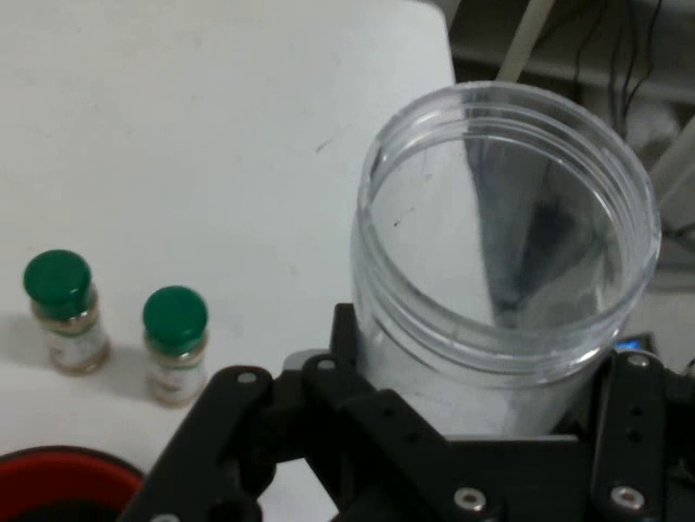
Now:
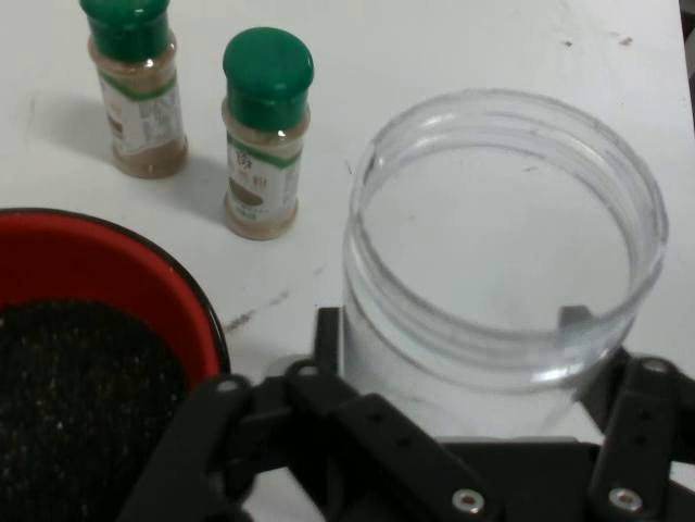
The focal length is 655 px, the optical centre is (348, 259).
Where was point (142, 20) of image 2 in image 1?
[77, 296]
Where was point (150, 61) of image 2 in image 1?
[81, 313]
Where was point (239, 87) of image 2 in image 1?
[157, 339]
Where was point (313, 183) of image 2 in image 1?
[212, 348]
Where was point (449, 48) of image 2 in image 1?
[297, 205]
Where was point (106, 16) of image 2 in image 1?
[50, 300]
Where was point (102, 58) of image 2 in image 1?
[45, 319]
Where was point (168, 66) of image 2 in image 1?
[95, 309]
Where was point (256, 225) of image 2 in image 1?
[177, 401]
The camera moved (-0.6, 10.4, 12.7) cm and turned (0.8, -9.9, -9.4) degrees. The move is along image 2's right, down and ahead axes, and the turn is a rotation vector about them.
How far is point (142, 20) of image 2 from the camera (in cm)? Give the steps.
In image 1: (77, 296)
Lens distortion: small
Without the rotation = (77, 296) rotated by (-0.8, 9.9, 9.4) degrees = (198, 269)
Shift in y = 269 - 20 = 249 px
Pixels from centre = 269 - 259 = 10 px
Depth = (focal length × move down - pixels from centre × move ahead) / shift = (655 × 10.4 - 10 × 12.7) / 249 = (6812 - 127) / 249 = 6685 / 249 = 26.8 cm
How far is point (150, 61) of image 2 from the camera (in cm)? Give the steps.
In image 1: (81, 313)
Lens distortion: small
Without the rotation = (81, 313) rotated by (-0.8, 9.9, 9.4) degrees = (199, 286)
Shift in y = 286 - 61 = 225 px
Pixels from centre = 286 - 259 = 27 px
Depth = (focal length × move down - pixels from centre × move ahead) / shift = (655 × 10.4 - 27 × 12.7) / 225 = (6812 - 342.9) / 225 = 6469.1 / 225 = 28.8 cm
